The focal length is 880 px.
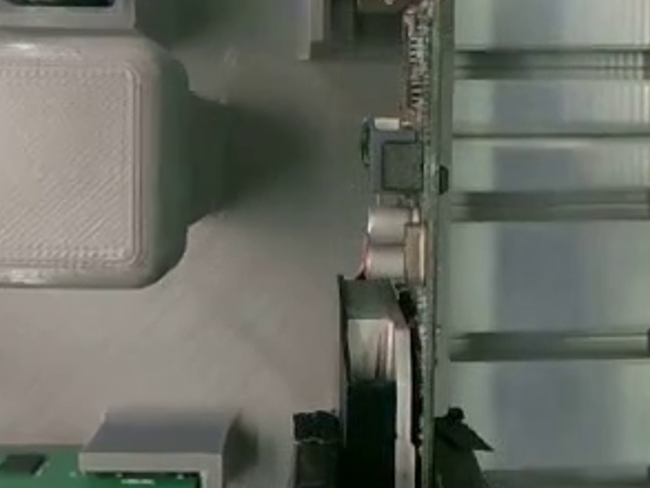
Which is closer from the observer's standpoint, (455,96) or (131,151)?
(131,151)

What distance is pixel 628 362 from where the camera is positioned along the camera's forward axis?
0.821 feet

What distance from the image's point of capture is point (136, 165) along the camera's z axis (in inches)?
3.86

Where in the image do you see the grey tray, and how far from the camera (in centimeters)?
[245, 342], 24.4 centimeters

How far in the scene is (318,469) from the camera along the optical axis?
0.127m

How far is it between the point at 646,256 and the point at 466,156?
59 millimetres

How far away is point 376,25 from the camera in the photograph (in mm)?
230

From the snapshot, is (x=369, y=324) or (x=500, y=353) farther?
(x=500, y=353)

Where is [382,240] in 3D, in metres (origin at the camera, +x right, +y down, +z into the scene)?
(0.010, -0.001, 0.150)

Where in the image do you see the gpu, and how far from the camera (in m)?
(427, 154), 0.141 m

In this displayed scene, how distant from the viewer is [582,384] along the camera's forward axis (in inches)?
9.88

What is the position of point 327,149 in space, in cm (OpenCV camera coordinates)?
(0.1, -2.6, 23.8)

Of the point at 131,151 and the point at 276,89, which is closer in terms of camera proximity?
the point at 131,151

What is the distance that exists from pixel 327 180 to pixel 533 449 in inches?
3.81

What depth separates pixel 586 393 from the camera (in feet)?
0.824

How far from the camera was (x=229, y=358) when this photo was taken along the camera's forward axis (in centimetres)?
24.5

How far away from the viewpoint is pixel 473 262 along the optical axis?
0.248 meters

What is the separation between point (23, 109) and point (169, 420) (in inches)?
6.37

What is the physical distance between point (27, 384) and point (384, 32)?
13.7cm
